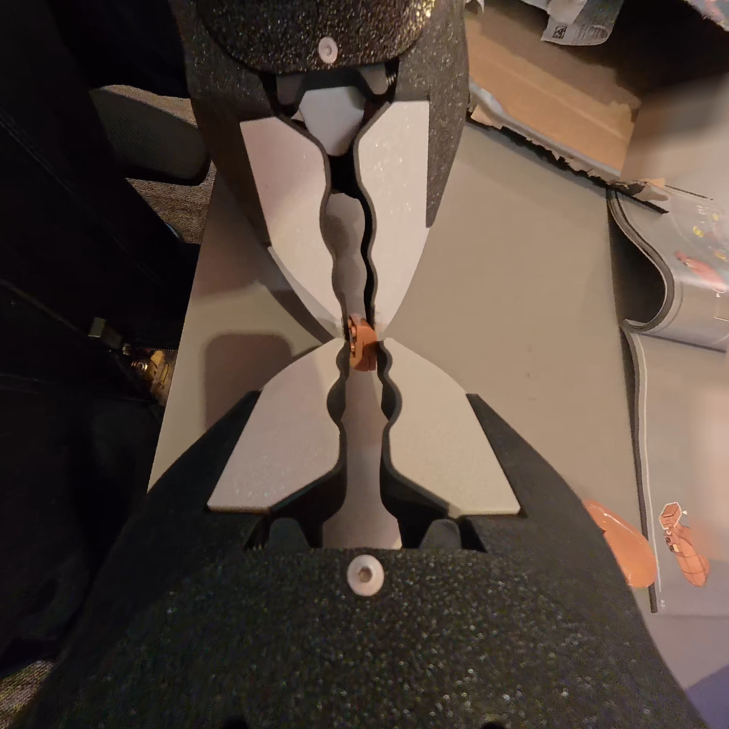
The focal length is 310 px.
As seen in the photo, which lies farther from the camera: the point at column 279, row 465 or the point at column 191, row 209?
the point at column 191, row 209
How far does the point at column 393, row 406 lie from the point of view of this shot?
roughly 3.9 inches
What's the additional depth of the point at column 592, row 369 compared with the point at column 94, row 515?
roughly 2.7 inches
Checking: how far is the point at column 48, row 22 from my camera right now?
roughly 5.4 inches
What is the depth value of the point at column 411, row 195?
roughly 4.7 inches
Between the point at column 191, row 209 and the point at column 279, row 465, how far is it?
roughly 50.0 inches
